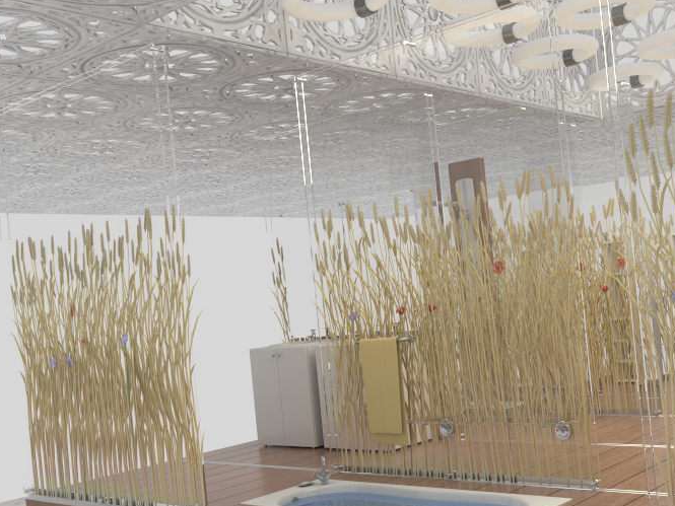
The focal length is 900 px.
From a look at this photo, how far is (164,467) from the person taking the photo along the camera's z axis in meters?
4.96

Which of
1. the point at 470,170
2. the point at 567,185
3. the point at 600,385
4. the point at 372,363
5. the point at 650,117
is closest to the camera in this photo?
the point at 650,117

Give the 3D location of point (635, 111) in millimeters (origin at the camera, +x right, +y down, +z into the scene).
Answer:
(1041, -494, 3228)

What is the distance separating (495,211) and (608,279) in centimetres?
259

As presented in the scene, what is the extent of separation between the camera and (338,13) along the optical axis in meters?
6.12

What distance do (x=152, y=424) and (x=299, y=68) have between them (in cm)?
282

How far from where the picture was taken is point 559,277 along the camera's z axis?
4.78 meters

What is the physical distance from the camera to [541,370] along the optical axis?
485 cm

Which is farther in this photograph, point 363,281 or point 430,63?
point 363,281

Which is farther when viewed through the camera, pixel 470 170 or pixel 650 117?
pixel 470 170

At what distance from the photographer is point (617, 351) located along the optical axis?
7178 millimetres

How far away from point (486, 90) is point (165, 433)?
260cm

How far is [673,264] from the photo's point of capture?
10.3ft

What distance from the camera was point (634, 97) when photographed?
3231 mm

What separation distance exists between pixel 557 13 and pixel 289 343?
10.7 feet

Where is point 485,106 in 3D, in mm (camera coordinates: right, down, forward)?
(813, -802, 5048)

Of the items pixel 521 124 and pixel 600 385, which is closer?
pixel 521 124

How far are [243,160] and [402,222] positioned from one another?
4933 millimetres

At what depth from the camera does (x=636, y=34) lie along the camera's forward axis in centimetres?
322

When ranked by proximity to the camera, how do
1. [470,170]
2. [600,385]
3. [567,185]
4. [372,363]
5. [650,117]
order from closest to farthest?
[650,117], [567,185], [470,170], [372,363], [600,385]

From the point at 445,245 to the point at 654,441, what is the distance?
7.27ft

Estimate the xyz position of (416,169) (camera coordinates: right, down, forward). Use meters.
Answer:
(0.46, -0.49, 5.35)

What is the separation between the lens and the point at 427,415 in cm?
532
